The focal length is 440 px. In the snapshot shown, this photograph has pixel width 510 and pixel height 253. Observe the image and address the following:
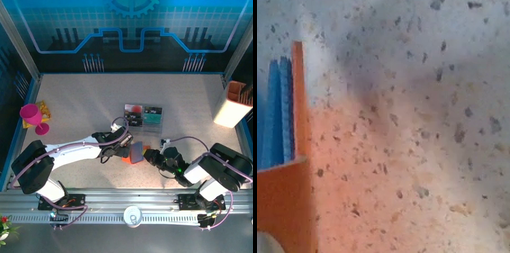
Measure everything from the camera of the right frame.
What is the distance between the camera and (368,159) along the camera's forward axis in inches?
5.30

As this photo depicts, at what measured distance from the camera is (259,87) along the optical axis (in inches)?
7.87

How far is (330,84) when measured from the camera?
0.502 feet

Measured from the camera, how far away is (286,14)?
18.2 centimetres

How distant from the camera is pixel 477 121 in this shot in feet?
0.346

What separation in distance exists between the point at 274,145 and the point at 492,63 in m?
0.054

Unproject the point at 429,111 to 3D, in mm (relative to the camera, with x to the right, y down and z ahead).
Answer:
(11, -4, 117)

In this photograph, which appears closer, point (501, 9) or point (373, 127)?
point (501, 9)

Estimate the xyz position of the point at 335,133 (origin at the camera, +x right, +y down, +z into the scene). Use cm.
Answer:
(-1.7, 0.2, 14.9)

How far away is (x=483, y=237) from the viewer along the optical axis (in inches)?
4.02

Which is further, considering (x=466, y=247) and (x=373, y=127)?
(x=373, y=127)

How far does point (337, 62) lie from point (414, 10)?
0.124 ft

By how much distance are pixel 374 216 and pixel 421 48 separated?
0.050 m

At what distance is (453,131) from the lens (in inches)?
4.35

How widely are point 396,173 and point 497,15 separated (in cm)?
4.8

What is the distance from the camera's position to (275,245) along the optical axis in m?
0.063

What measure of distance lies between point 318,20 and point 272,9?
43 millimetres

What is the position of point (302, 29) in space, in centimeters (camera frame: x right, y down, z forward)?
(-3.2, -3.8, 17.1)

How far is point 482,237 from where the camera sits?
10.2 cm

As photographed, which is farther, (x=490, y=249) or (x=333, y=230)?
(x=333, y=230)
